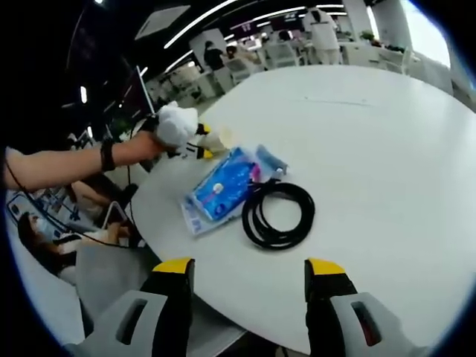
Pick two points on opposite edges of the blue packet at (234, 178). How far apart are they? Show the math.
Physical size: about 13.2 cm
Opposite edges: (203, 211), (252, 160)
Size in pixels = sqrt((252 - 203)^2 + (211 - 160)^2) = 71 px
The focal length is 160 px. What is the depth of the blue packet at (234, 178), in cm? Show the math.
Depth = focal length * physical size / size in pixels = 160 * 13.2 / 71 = 29.7 cm
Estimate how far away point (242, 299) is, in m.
0.176
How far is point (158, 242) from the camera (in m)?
0.302
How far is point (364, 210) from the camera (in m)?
0.182
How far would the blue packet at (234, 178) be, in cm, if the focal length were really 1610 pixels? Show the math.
Depth = focal length * physical size / size in pixels = 1610 * 13.2 / 71 = 299.3 cm
